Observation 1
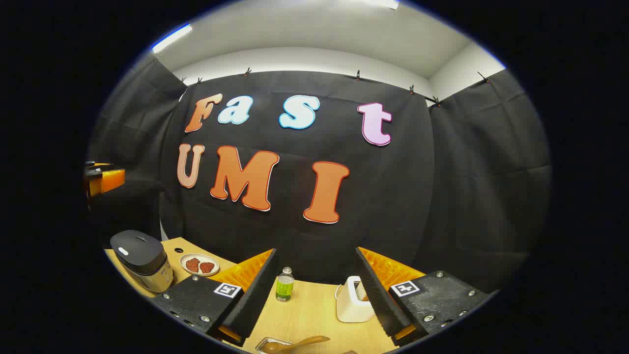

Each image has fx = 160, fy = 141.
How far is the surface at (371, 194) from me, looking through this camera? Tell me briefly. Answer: About 25.7 in.
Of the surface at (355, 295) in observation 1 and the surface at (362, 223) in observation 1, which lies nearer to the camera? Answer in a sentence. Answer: The surface at (355, 295) in observation 1 is closest.
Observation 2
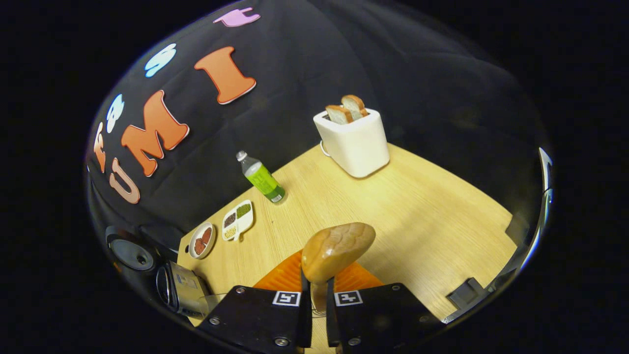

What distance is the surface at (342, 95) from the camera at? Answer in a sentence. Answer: The surface at (342, 95) sits about 22.8 in away.
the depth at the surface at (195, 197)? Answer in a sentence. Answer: It's about 22.9 in away.
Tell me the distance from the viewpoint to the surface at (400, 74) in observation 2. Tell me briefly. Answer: About 16.3 in.
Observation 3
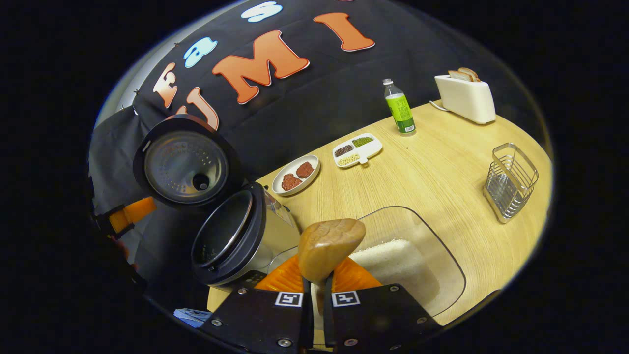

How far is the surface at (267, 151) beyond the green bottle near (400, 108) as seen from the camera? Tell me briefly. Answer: Around 14.7 in deeper.
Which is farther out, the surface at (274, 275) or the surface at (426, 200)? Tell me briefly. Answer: The surface at (426, 200), I'd say.
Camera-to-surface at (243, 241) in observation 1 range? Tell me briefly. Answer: Around 26.2 in.
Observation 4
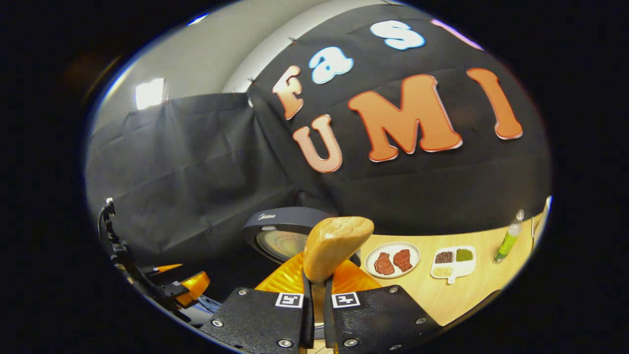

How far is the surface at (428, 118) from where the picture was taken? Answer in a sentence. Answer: It's 14.8 in away.
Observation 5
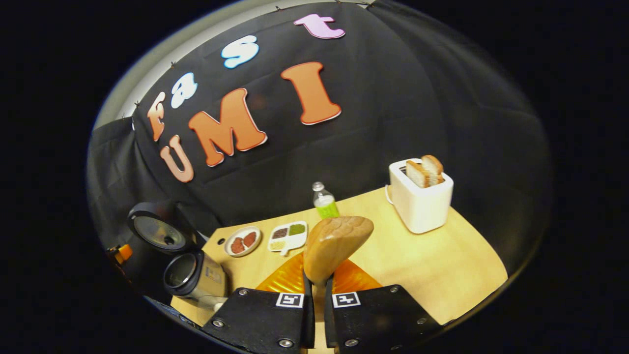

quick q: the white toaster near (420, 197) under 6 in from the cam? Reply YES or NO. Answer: NO
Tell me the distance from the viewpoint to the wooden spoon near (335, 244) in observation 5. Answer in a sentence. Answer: The wooden spoon near (335, 244) in observation 5 sits about 3.0 in away.
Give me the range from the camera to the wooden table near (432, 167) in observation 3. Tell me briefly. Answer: Roughly 11.4 in.
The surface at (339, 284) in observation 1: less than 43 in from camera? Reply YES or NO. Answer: YES
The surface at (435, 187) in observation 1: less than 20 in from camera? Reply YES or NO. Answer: NO
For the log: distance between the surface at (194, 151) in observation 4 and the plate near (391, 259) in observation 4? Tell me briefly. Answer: Around 45.8 in.
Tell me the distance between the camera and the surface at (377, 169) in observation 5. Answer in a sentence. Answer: It's roughly 24.5 in from the lens.
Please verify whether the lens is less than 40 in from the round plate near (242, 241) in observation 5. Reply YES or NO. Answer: YES
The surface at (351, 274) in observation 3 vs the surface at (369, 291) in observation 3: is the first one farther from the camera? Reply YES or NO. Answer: YES
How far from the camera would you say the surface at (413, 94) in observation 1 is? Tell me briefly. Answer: Somewhere near 27.9 in.
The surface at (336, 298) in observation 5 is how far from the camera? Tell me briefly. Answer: Close to 2.5 in.
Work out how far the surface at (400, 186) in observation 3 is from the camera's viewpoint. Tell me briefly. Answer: 12.2 in from the camera.
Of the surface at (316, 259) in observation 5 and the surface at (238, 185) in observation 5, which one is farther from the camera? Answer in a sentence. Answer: My answer is the surface at (238, 185) in observation 5.
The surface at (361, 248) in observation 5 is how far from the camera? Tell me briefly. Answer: About 15.1 in from the camera.
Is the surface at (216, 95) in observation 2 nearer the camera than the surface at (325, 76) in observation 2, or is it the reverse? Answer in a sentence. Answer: The surface at (216, 95) in observation 2 is nearer.
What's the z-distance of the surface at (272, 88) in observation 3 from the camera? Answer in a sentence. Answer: The surface at (272, 88) in observation 3 sits about 20.2 in away.
